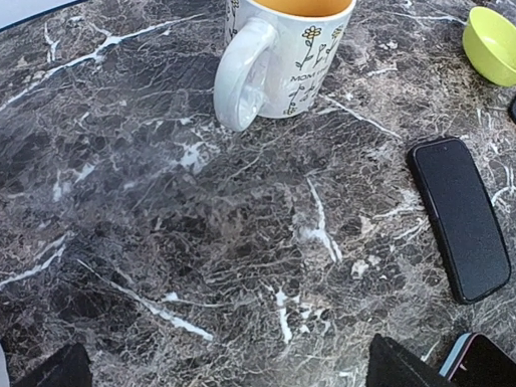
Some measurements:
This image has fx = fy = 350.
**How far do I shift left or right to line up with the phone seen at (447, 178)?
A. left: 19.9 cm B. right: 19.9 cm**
B. right: 19.9 cm

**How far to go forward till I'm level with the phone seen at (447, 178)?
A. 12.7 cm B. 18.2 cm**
B. 18.2 cm

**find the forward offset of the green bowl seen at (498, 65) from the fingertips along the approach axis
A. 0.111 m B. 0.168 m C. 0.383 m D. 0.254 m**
D. 0.254 m

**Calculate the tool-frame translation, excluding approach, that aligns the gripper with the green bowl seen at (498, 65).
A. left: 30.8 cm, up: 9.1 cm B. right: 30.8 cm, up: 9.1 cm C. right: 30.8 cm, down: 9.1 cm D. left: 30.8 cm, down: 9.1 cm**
B. right: 30.8 cm, up: 9.1 cm

